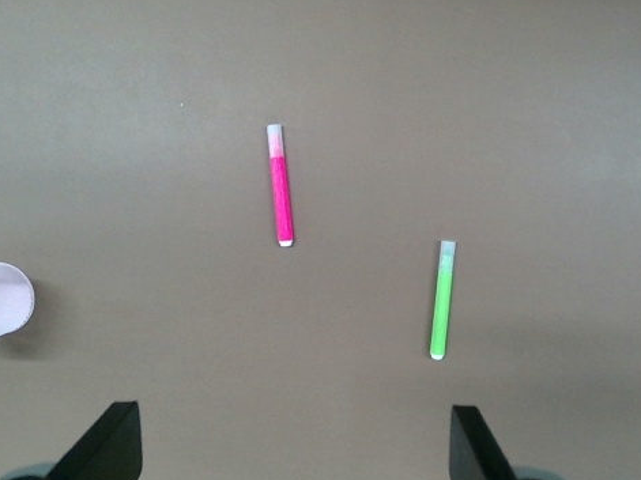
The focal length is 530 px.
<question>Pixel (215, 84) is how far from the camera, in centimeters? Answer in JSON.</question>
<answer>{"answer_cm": 57.4}</answer>
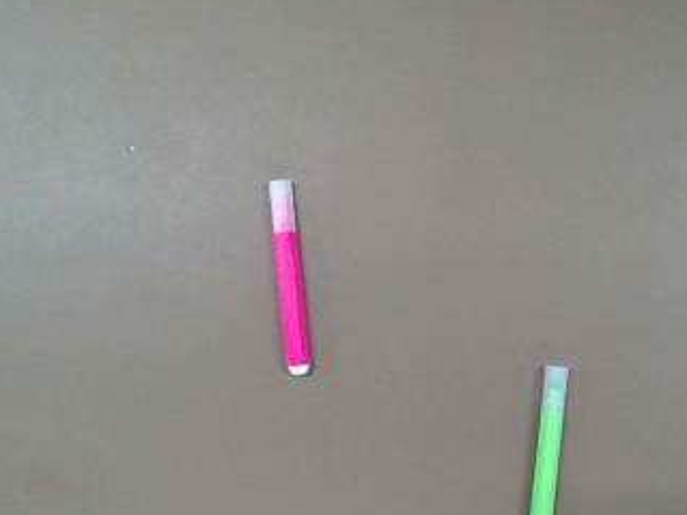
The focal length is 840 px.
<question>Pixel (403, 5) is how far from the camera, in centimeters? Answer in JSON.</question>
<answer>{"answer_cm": 58.4}</answer>
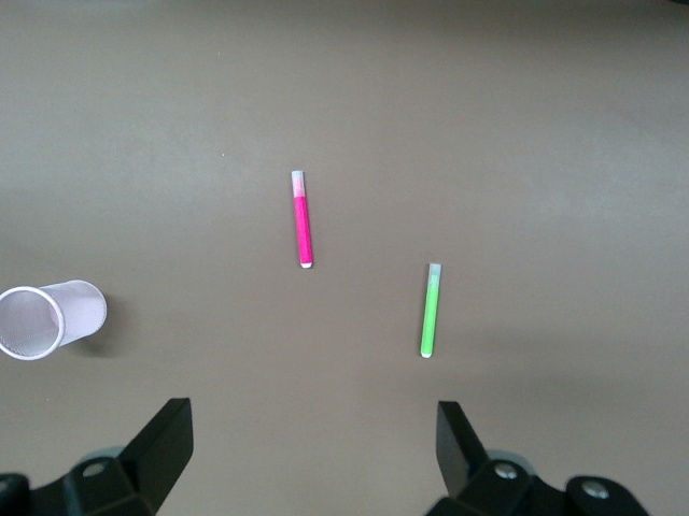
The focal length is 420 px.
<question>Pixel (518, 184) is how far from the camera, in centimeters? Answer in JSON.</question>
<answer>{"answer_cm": 56.7}</answer>
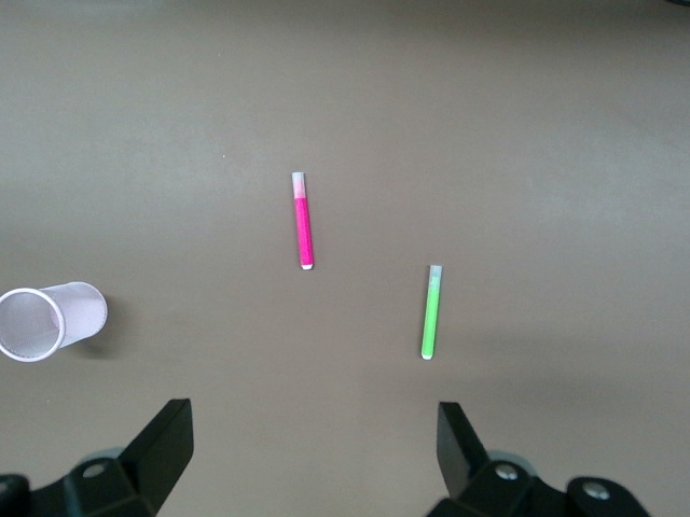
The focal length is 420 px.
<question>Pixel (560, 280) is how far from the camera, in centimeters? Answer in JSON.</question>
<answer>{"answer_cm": 57.7}</answer>
